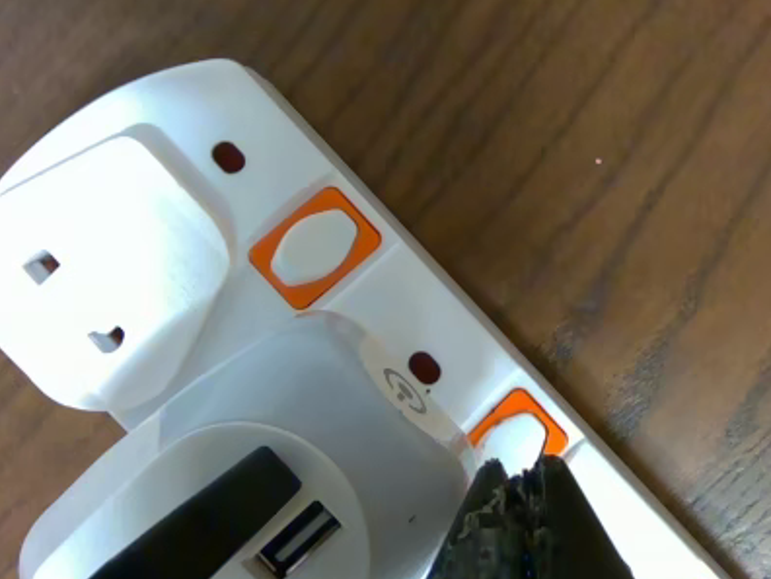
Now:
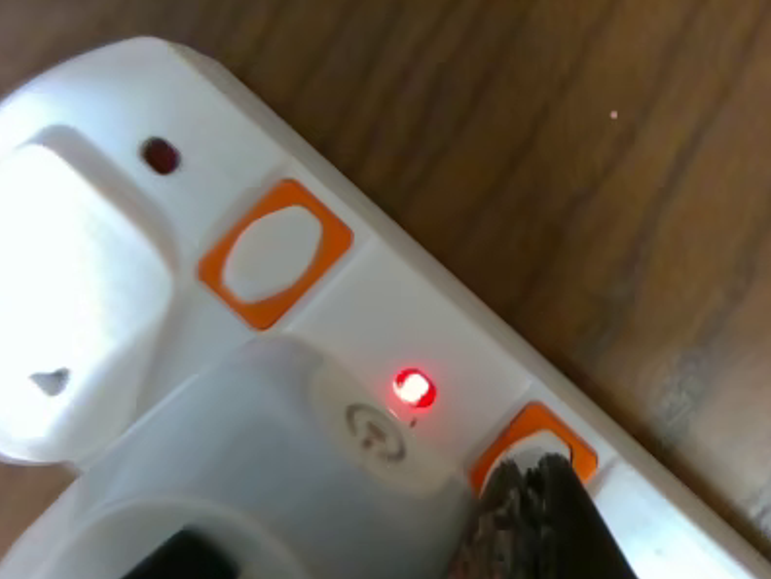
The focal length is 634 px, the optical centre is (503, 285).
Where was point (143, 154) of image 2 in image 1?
[214, 155]
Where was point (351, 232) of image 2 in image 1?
[380, 236]
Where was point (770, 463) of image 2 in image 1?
[704, 458]
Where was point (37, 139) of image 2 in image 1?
[128, 133]
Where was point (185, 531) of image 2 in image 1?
[264, 447]
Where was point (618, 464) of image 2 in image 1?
[584, 445]
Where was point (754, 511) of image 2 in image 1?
[689, 500]
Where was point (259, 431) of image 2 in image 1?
[319, 379]
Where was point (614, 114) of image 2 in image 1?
[598, 160]
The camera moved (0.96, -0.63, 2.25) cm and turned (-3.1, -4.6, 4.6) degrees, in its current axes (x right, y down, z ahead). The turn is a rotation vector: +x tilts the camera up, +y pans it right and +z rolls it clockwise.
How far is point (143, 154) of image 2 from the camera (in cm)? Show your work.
Match in image 1: (214, 155)
Lens distortion: small
Without the rotation = (214, 155) rotated by (3.1, 4.6, -4.6) degrees = (260, 145)
Parallax in x = 260 - 143 = 117 px
Pixels from centre = 260 - 503 = -243 px
Depth = (focal length * move right - pixels from centre * move ahead) / parallax = (634 * 0.96 - (-243) * 2.25) / 117 = (608.64 - (-546.75)) / 117 = 1155.39 / 117 = 9.9 cm
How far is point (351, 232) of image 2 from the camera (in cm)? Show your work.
Match in image 1: (380, 236)
Lens distortion: small
Without the rotation = (380, 236) rotated by (3.1, 4.6, -4.6) degrees = (427, 210)
Parallax in x = 427 - 351 = 76 px
Pixels from centre = 427 - 503 = -76 px
Depth = (focal length * move right - pixels from centre * move ahead) / parallax = (634 * 0.96 - (-76) * 2.25) / 76 = (608.64 - (-171)) / 76 = 779.64 / 76 = 10.3 cm
